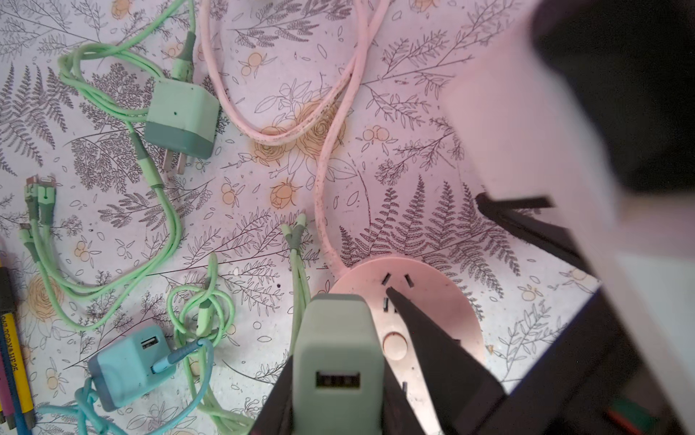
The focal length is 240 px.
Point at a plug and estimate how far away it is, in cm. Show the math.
Location: (124, 376)
Opposite edges: (118, 341), (145, 393)
Size in pixels = sqrt((145 - 118)**2 + (393 - 341)**2) = 59 px
Actual size ~ 3.9 cm
Distance = focal length * actual size / size in pixels = 240 * 3.9 / 59 = 15.9 cm
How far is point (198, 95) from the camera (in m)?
0.172
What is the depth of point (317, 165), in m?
0.183
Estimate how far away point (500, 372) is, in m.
0.162
